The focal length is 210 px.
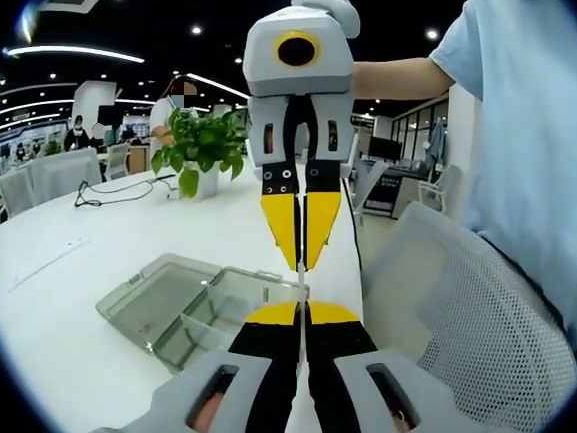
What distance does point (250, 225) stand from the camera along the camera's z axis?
0.51m

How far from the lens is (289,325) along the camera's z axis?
3.21 inches

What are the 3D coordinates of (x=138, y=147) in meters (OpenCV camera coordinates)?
(-3.066, -1.342, 3.314)

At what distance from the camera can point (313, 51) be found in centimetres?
9.8

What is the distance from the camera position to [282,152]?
0.13 m

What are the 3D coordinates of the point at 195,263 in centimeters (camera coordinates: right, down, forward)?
(-13.6, 6.9, 28.3)

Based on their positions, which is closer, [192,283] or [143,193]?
[192,283]

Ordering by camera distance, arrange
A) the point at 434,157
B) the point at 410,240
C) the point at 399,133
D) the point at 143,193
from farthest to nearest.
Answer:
the point at 399,133, the point at 434,157, the point at 143,193, the point at 410,240

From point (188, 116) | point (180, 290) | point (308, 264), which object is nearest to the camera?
point (308, 264)

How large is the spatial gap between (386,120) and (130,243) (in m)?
6.37

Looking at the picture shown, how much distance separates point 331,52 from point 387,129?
20.728ft

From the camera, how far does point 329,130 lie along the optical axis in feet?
0.43

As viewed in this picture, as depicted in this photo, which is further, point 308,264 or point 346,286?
point 346,286

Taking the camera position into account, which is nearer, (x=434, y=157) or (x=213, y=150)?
(x=213, y=150)

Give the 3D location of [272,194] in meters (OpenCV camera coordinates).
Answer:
(-0.010, -0.013, 0.127)

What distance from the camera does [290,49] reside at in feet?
0.32

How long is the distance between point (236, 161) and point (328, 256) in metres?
0.44

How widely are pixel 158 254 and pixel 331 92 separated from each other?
1.253ft

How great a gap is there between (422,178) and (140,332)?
3.36 metres

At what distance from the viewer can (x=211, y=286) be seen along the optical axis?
0.23 metres

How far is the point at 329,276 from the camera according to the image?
346 mm

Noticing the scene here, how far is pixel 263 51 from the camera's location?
98 millimetres

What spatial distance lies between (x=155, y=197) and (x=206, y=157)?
24.4cm
